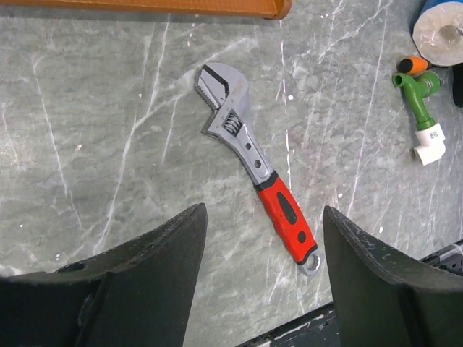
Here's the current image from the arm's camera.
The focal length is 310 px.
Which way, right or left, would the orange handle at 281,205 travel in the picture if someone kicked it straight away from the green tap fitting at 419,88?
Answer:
left
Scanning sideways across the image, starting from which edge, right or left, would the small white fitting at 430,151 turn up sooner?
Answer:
right
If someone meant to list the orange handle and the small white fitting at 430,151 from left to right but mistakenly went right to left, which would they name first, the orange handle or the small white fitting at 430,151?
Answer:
the small white fitting
